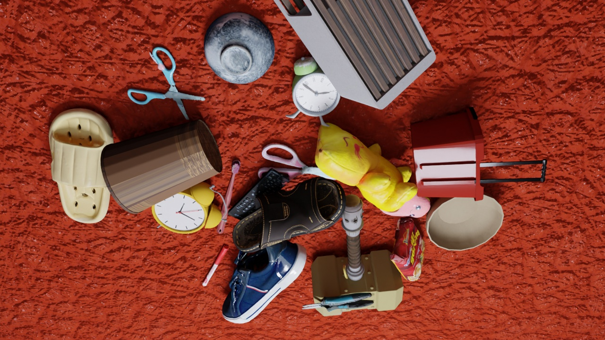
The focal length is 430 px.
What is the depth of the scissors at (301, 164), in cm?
83.1
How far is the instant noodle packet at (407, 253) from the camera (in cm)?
89.6
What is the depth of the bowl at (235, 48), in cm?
68.3
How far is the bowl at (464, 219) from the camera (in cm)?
89.1
